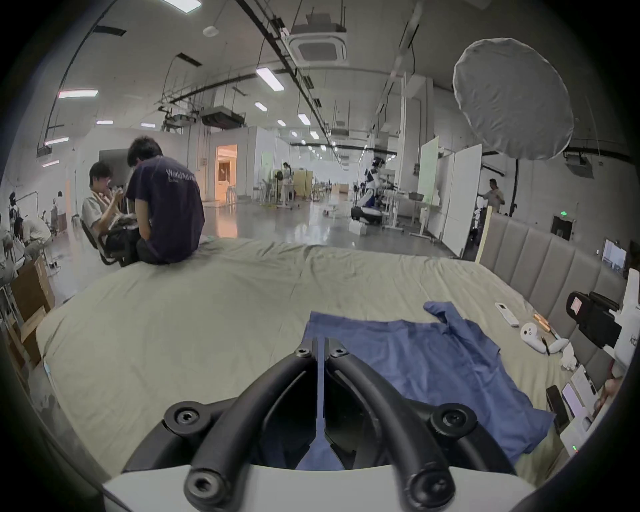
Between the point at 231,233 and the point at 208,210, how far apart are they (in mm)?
2720

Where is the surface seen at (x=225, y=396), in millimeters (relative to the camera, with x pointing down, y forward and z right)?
(243, 246, -166)

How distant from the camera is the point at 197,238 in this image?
0.833 m

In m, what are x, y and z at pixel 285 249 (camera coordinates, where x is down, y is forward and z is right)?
(-0.038, 0.944, -0.177)

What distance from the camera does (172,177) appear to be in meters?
0.608

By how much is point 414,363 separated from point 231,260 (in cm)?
76.0

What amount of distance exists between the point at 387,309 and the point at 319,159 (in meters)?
7.412

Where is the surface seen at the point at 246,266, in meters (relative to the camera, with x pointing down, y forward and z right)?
(0.037, 0.737, -0.301)

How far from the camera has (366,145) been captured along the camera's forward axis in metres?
6.561

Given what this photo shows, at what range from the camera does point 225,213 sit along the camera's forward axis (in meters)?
4.559

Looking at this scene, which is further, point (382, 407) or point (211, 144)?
point (211, 144)

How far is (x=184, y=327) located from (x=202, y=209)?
701 mm

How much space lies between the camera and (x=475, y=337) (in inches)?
14.39

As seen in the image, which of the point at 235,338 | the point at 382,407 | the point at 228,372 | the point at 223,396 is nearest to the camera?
the point at 382,407

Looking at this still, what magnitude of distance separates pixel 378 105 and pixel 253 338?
8.058m

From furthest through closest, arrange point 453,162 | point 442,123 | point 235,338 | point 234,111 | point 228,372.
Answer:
point 234,111
point 442,123
point 453,162
point 235,338
point 228,372

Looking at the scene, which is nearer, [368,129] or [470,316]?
[470,316]

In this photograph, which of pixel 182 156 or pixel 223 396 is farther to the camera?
pixel 182 156

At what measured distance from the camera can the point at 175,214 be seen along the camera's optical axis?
2.158ft

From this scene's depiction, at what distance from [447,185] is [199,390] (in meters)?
4.112

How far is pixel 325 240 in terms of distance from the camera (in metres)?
2.865

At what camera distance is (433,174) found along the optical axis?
3196 millimetres

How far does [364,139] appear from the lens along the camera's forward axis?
6.513 metres
